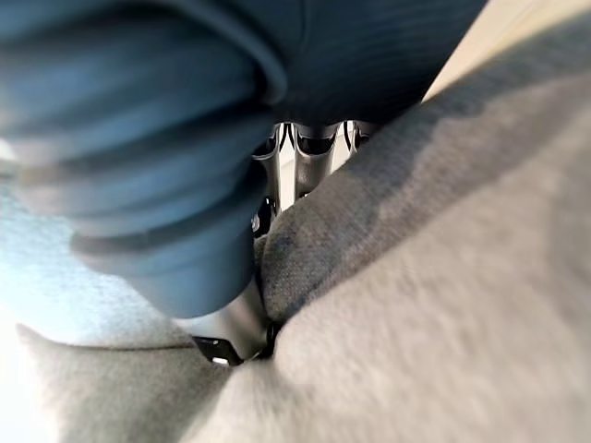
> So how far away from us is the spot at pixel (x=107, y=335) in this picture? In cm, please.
The spot at pixel (x=107, y=335) is at a depth of 7.8 cm.
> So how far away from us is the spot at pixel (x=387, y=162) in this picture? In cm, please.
The spot at pixel (x=387, y=162) is at a depth of 7.6 cm.
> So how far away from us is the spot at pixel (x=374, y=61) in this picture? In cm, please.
The spot at pixel (x=374, y=61) is at a depth of 6.2 cm.
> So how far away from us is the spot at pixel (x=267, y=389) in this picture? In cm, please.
The spot at pixel (x=267, y=389) is at a depth of 7.2 cm.
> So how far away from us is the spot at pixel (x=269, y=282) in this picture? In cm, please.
The spot at pixel (x=269, y=282) is at a depth of 8.5 cm.
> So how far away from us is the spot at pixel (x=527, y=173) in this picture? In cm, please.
The spot at pixel (x=527, y=173) is at a depth of 5.2 cm.
